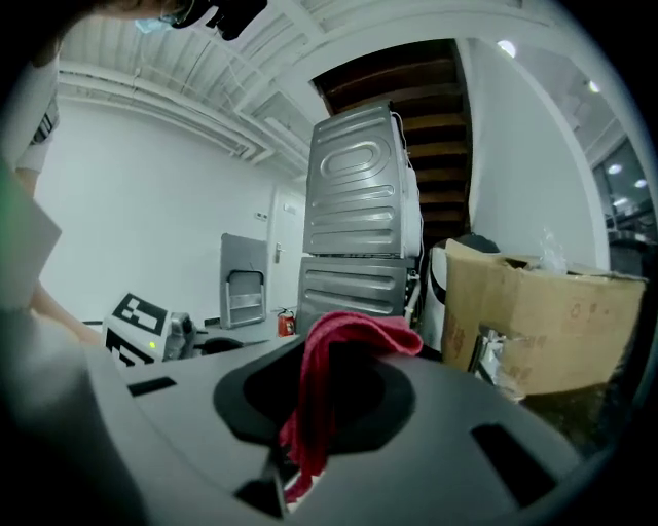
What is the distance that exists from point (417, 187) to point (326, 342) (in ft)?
6.78

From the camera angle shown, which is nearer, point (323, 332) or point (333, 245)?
point (323, 332)

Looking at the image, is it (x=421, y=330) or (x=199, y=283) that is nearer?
(x=421, y=330)

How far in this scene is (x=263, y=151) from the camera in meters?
1.77

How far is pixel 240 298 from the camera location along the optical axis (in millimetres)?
1723

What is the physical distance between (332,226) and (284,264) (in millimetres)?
2036

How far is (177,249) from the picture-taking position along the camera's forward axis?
4.303 feet

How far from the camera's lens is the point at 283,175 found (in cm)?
250.7

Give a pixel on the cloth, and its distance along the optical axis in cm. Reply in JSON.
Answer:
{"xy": [316, 354], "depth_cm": 9.6}

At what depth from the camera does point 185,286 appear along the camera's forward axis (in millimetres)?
1385

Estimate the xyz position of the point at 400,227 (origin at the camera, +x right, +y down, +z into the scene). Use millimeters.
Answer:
(298, -128, 539)

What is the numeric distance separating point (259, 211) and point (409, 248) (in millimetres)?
2180

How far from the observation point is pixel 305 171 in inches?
94.83

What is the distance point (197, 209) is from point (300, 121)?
5.225 ft

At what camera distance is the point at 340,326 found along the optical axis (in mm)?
98

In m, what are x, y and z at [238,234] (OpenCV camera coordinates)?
(-1.112, -0.360, 1.923)

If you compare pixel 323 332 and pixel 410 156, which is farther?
pixel 410 156

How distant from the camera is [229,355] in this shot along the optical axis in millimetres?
69
